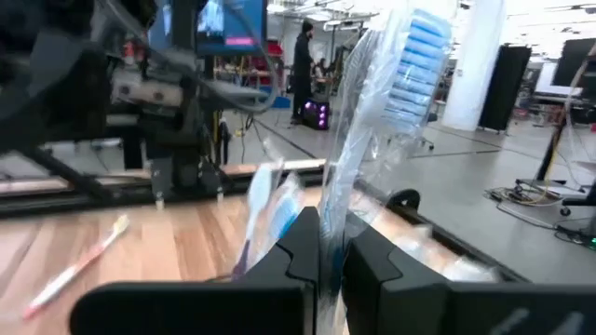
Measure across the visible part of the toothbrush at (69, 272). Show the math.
Real size ≈ 18.7 cm
Endpoints: (22, 317), (127, 219)
Size in pixels = √((127 − 22)² + (317 − 219)²) = 144 px
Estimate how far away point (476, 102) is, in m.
5.59
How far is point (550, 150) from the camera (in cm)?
306.8
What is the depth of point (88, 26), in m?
0.18
